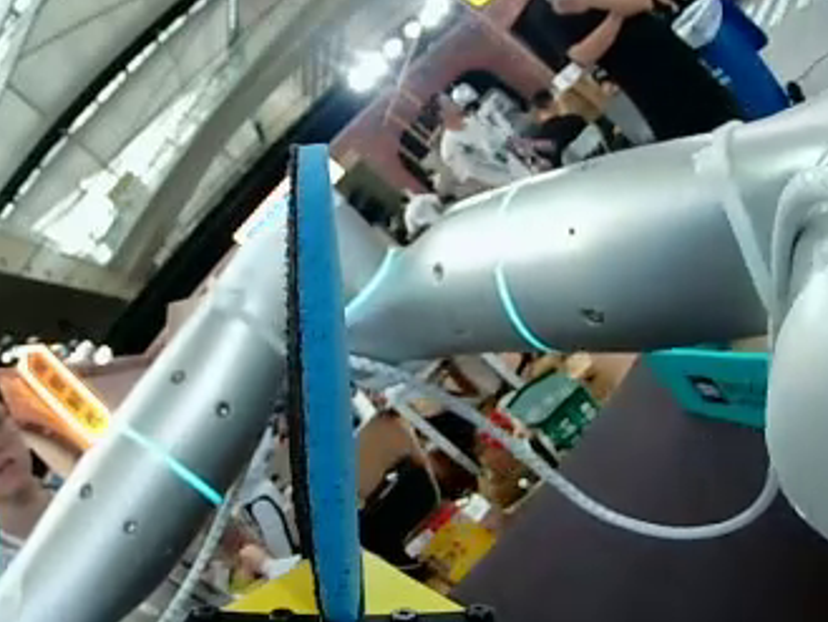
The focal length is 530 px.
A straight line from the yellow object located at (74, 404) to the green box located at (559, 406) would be 422.0 centimetres long.
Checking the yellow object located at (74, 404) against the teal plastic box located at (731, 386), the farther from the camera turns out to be the yellow object.
